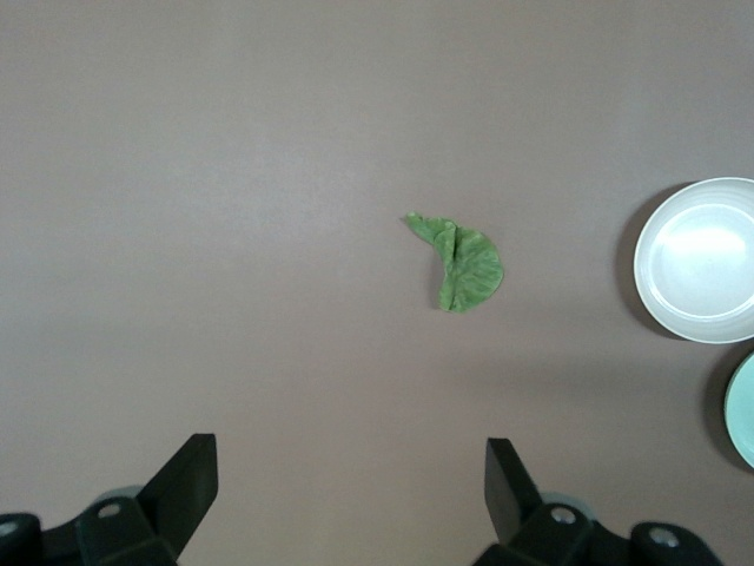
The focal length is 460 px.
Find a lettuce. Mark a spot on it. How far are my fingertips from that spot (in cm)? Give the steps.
Where the fingertips would meet: at (352, 460), depth ≈ 16.4 cm
Lettuce: at (462, 261), depth ≈ 58.3 cm
Ahead = object depth - fingertip depth = 58.3 - 16.4 = 41.9 cm
Right of the fingertips ≈ 11.4 cm
Down from the fingertips ≈ -9.6 cm
Total distance = √(ahead² + right² + down²) = √(41.9² + 11.4² + (-9.6)²) = 44.5 cm
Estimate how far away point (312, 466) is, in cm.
63.7
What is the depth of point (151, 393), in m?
0.65
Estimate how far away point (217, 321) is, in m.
0.63
